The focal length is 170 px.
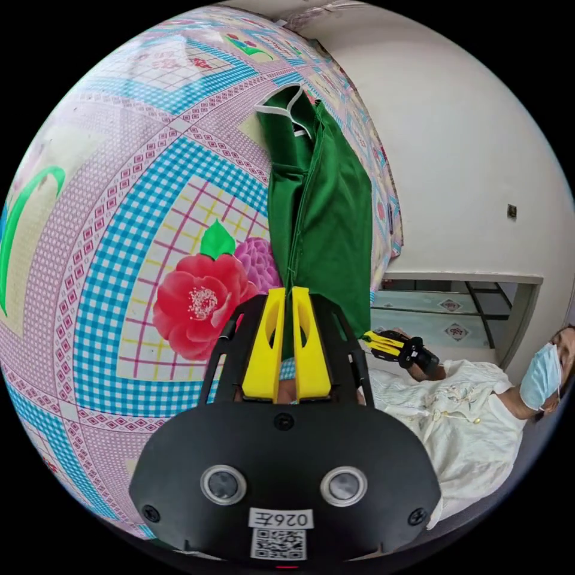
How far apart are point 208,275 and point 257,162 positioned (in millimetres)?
180

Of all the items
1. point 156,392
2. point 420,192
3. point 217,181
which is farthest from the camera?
point 420,192

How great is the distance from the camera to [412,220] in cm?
110.4

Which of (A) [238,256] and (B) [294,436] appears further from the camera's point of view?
(A) [238,256]

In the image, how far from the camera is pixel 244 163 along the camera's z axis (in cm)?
18.5

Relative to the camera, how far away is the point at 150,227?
0.378 ft

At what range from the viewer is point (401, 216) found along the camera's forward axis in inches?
45.99

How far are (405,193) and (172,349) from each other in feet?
5.285

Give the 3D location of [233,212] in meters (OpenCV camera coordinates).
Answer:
(-0.067, -0.094, 0.180)

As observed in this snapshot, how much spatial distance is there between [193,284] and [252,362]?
11.6cm

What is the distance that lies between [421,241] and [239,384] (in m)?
1.624

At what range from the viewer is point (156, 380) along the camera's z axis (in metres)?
0.118

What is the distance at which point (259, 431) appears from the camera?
0.138ft

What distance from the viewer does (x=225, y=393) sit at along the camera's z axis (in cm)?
5.9

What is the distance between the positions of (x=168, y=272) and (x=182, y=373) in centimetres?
10.1

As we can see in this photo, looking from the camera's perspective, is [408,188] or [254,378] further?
[408,188]

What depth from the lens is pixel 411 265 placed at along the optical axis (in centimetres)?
131.1

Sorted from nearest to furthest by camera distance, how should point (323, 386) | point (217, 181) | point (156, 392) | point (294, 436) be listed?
point (294, 436) → point (323, 386) → point (156, 392) → point (217, 181)

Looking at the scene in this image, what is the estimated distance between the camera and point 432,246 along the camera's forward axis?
3.510 ft

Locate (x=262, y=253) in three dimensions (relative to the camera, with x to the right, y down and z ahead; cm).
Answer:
(-3.5, -4.9, 21.1)

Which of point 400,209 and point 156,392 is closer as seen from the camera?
point 156,392

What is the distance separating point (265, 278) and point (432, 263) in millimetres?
1578

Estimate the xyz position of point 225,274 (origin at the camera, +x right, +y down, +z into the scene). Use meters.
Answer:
(-0.070, -0.019, 0.175)
